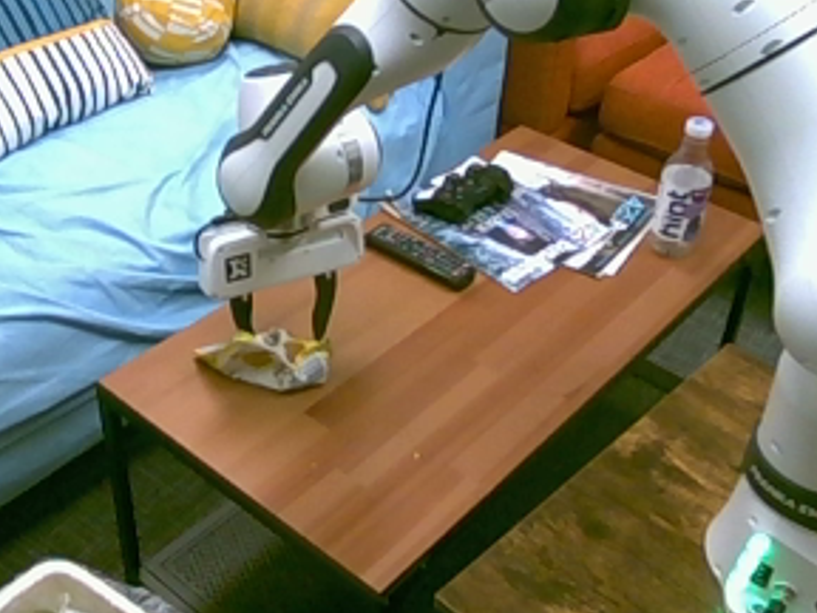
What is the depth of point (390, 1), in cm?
96.9
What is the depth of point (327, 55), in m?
0.998
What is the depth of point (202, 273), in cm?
126.7
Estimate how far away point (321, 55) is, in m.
1.003
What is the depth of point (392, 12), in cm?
96.9
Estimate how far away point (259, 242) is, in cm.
126.8
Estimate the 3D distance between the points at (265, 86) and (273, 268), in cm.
22.0
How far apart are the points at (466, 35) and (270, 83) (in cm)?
27.4
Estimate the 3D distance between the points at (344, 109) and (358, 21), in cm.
7.8
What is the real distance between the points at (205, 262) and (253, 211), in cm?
17.2
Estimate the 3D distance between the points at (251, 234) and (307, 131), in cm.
25.1
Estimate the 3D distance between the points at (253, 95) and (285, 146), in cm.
14.9
